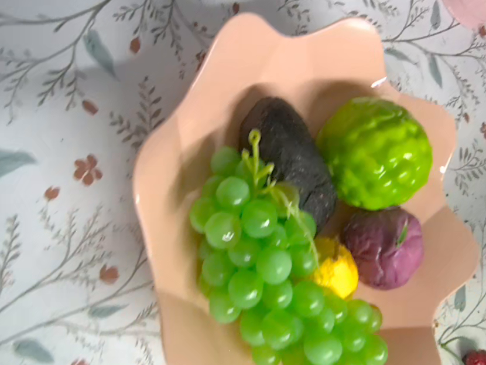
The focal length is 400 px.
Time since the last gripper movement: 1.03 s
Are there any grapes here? Yes, a green bunch.
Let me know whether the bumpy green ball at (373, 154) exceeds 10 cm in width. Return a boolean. false
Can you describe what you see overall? A peach-pink dish with a wavy rim sits on a light, patterned surface. It holds a bunch of green grapes along with a dark oblong item, a bumpy green round one, a purple round one and a small yellow one.
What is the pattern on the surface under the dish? It has a botanical print of thin branches, leaves and small reddish-brown flowers on a pale background.
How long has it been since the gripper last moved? It has been 1.03 seconds since the gripper last moved.
